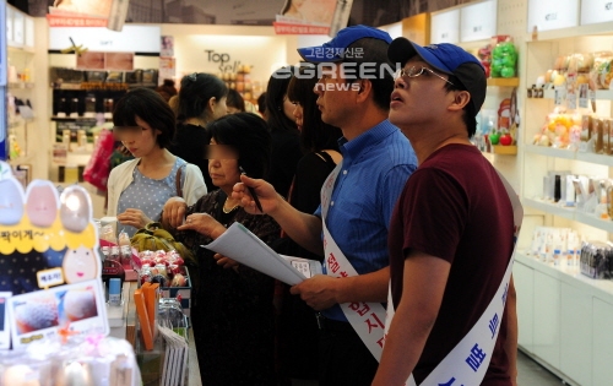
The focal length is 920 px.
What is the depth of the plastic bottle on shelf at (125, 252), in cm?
272.9
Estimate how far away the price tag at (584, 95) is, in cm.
513.7
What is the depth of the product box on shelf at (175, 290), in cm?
294.9
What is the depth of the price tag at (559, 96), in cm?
546.5
